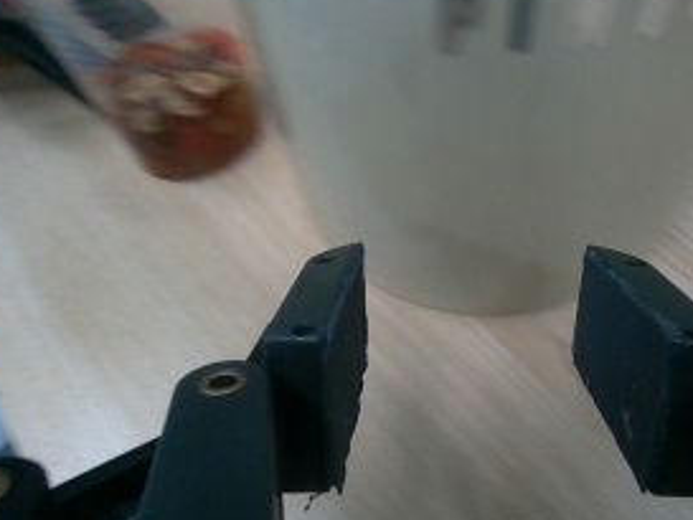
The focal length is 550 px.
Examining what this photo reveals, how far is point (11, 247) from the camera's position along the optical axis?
20.3 centimetres

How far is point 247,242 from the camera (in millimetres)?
190

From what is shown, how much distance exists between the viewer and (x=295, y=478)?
0.079 m

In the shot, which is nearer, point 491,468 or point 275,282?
point 491,468

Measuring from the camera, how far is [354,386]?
0.091 m

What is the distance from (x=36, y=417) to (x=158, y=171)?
90 mm

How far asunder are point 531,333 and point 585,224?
0.038m

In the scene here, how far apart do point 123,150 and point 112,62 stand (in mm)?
39

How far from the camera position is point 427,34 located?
92 mm

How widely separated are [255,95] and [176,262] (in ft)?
0.228

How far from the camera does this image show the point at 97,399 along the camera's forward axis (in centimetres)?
16.2

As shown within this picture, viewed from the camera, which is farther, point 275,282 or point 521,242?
point 275,282

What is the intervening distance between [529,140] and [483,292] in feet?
0.180

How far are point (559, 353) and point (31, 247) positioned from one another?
0.177m

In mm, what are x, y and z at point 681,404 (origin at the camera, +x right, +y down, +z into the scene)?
(44, 19, 68)

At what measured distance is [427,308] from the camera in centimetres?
16.2

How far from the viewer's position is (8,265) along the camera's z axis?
0.651 ft

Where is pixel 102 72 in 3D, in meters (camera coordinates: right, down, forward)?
(-0.081, -0.063, 0.197)

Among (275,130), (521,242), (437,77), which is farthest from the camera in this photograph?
(275,130)

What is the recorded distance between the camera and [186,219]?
0.200 meters

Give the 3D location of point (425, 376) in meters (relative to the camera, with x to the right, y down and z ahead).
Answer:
(0.022, 0.032, 0.150)

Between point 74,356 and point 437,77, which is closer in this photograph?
point 437,77

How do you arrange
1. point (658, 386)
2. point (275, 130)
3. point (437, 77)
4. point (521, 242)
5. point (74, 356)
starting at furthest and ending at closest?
point (275, 130)
point (74, 356)
point (521, 242)
point (437, 77)
point (658, 386)
